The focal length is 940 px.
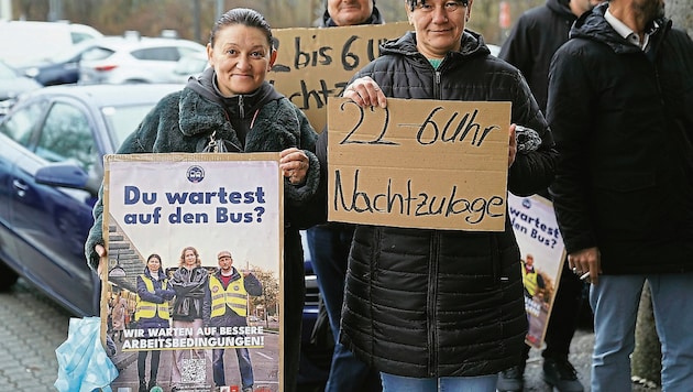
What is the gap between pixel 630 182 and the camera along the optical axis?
11.7ft

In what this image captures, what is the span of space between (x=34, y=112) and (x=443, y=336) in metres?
4.57

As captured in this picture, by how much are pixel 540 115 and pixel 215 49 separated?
43.0 inches

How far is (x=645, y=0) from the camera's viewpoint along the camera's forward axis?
3500 millimetres

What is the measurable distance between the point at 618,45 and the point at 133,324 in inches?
79.5

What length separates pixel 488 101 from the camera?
2830 millimetres

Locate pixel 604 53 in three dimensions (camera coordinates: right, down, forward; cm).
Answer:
(97, -54, 354)

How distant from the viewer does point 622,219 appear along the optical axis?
3596 mm

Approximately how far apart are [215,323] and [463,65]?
1.11 metres

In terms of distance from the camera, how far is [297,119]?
10.5 ft

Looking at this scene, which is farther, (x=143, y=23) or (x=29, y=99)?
(x=143, y=23)

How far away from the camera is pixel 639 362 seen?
15.8 ft

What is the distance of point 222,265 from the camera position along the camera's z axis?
9.57 feet

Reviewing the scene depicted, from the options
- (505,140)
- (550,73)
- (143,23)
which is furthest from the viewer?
(143,23)

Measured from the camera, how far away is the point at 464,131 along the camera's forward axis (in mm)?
2812

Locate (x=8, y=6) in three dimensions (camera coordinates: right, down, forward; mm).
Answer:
(-14838, -8324, 41219)

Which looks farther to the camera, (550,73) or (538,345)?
(538,345)

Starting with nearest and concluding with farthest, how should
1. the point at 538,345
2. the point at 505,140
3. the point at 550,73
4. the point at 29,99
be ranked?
the point at 505,140
the point at 550,73
the point at 538,345
the point at 29,99

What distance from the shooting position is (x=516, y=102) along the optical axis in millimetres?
2971

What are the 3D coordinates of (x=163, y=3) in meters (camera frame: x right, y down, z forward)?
(-10.37, -10.87, 53.19)

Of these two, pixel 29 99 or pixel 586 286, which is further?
pixel 29 99

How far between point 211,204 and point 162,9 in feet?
171

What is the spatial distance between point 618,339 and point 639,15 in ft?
4.07
